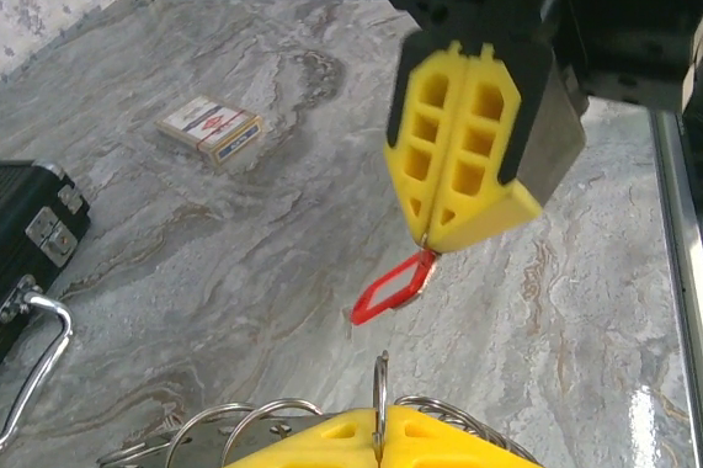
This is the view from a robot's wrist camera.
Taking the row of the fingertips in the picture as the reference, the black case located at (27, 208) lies above it.
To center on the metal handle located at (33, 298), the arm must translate left.
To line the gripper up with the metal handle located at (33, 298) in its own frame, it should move 226 millimetres to the left and 90 millimetres down.
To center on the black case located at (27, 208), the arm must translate left.
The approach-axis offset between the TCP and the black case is 239 millimetres.
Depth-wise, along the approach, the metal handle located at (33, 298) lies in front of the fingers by 202 millimetres.
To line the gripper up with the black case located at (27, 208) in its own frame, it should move 239 millimetres to the left and 41 millimetres down.
